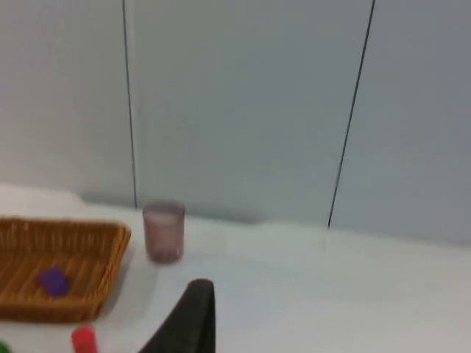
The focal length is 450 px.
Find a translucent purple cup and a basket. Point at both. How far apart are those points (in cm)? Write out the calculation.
Translucent purple cup: pixel (164, 216), depth ≈ 75.4 cm
Basket: pixel (87, 249), depth ≈ 74.8 cm
Offset across the image ≈ 13.7 cm
Depth offset = 75.4 - 74.8 = 0.6 cm
Distance = √(offset across the image² + depth offset²) = √(13.7² + 0.6²) = 13.7 cm
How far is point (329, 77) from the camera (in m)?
0.748
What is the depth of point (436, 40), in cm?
69.4
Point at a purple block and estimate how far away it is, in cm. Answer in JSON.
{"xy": [53, 279], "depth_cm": 66.3}
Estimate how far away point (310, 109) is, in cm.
78.1
